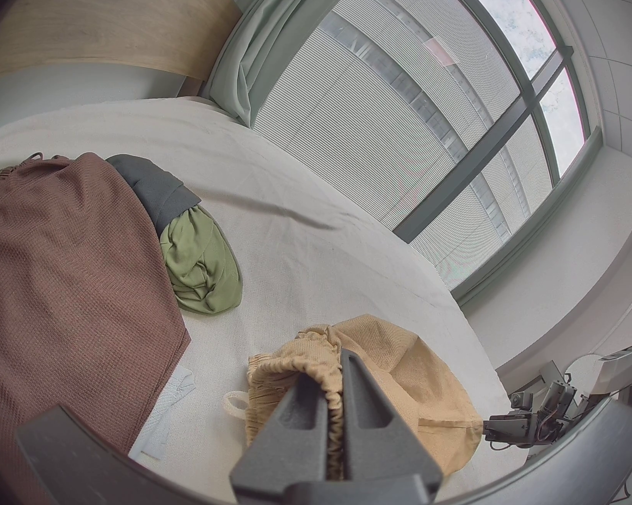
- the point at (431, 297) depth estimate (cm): 80.3
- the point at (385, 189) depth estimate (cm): 129.0
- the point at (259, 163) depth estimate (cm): 61.3
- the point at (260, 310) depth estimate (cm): 25.8
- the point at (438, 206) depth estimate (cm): 124.4
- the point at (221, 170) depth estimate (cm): 42.4
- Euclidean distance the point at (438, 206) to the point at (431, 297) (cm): 77.4
